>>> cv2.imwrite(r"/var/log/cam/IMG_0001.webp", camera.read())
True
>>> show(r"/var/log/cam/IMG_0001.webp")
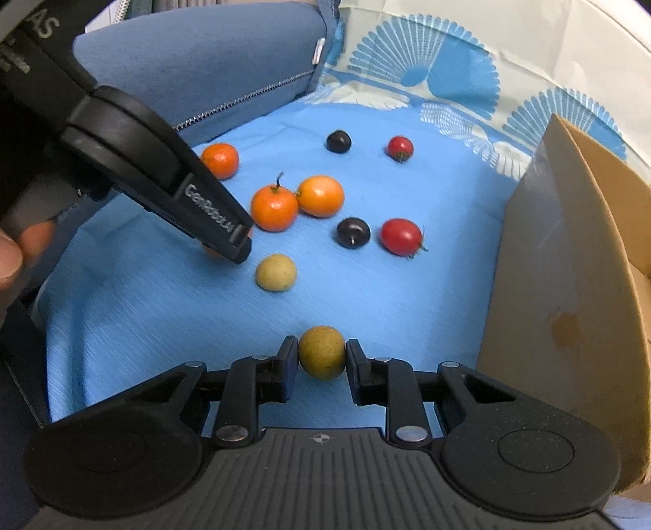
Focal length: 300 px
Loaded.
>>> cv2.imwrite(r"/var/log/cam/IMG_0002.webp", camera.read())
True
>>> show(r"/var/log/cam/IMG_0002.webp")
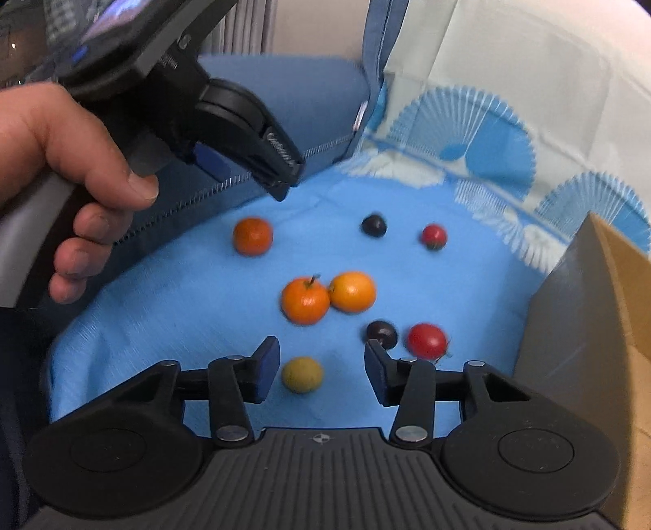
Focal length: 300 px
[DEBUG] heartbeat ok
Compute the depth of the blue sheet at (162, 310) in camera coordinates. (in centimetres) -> About 22.7 cm from the camera.
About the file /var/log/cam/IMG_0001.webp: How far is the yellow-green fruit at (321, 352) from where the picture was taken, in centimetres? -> 13.5 cm.
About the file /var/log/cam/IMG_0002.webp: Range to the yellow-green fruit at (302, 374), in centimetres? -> Estimated at 19.5 cm.
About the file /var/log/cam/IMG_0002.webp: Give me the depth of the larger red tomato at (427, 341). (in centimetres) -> The larger red tomato at (427, 341) sits about 23.0 cm away.
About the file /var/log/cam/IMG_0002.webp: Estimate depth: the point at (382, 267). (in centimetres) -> 31.3 cm or so.
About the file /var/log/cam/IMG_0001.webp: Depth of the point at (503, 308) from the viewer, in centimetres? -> Looks like 19.6 cm.
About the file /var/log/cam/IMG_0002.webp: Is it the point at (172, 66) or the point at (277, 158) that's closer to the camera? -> The nearer one is the point at (172, 66).
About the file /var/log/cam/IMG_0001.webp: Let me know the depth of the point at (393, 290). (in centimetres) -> Looks like 22.7 cm.
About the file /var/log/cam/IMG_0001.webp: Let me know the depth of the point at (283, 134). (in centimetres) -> Approximately 35.0 cm.
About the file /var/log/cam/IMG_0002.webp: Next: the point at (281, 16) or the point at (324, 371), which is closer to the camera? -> The point at (324, 371), I think.
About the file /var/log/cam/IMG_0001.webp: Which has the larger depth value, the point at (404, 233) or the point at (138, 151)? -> The point at (404, 233) is farther.
